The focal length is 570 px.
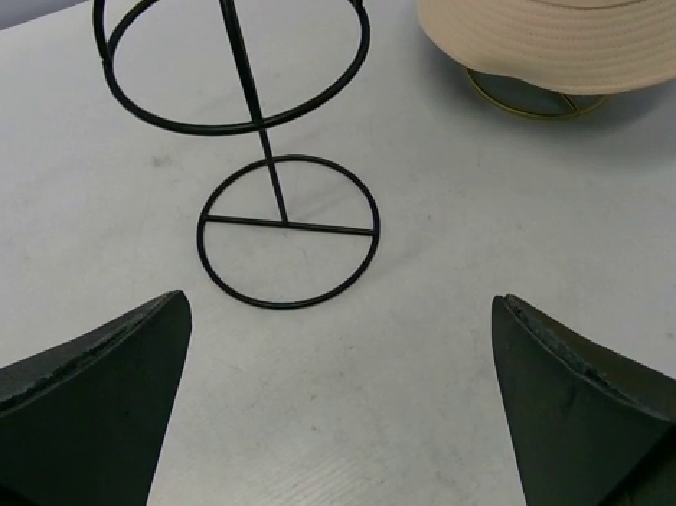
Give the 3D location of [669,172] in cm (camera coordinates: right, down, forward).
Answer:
(28.2, -6.8, 46.5)

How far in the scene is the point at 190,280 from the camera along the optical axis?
1.413 ft

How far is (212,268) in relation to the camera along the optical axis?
43.4 cm

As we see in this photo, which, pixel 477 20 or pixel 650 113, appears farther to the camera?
pixel 650 113

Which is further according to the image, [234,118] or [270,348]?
[234,118]

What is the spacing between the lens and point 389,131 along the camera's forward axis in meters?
0.500

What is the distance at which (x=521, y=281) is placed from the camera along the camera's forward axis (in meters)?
0.418

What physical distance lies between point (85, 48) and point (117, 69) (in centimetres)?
5.1

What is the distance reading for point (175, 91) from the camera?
1.761ft

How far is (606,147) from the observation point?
0.482 m

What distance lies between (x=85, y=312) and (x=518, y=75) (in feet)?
1.181

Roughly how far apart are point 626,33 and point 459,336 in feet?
0.772

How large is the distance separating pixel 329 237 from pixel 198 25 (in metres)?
0.298

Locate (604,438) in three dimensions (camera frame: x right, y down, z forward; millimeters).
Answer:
(38, 27, 80)

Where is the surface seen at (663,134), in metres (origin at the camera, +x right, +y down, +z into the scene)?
(0.290, -0.105, 0.487)

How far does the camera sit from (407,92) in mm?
524

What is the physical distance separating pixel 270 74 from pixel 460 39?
0.689 feet

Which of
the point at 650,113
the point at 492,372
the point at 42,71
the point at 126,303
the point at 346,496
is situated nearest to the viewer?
the point at 346,496

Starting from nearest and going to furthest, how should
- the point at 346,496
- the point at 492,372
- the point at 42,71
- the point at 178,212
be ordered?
the point at 346,496 → the point at 492,372 → the point at 178,212 → the point at 42,71

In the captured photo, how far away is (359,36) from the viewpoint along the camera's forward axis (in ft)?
1.866

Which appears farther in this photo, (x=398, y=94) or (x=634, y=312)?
(x=398, y=94)

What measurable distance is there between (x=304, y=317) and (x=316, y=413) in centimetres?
6.9

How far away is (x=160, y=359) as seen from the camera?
0.130 metres
